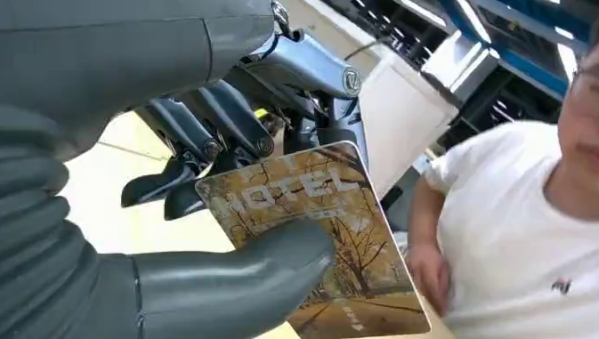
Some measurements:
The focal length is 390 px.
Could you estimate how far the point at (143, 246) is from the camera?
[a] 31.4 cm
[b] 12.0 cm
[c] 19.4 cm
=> a
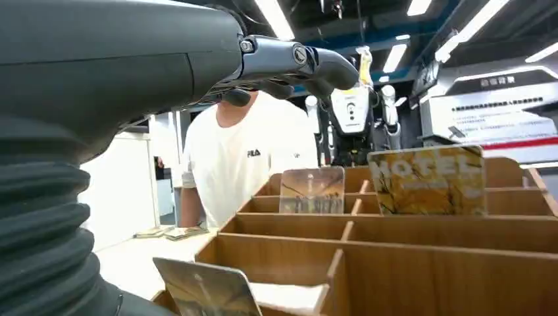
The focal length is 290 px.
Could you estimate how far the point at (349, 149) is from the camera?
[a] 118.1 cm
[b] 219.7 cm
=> b
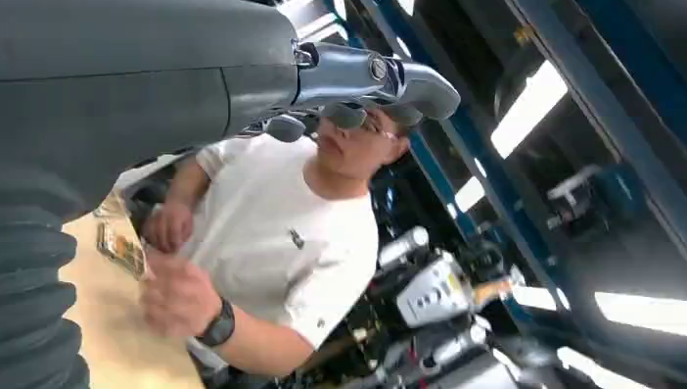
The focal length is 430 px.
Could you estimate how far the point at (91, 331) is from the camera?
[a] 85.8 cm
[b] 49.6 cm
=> b
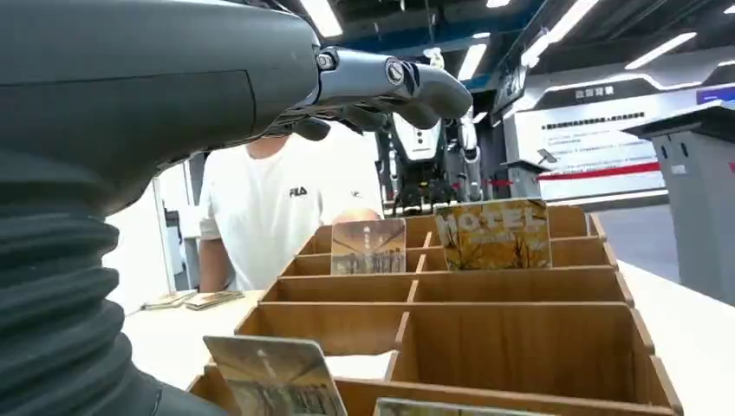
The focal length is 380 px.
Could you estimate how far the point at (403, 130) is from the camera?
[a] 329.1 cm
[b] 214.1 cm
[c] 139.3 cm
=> b
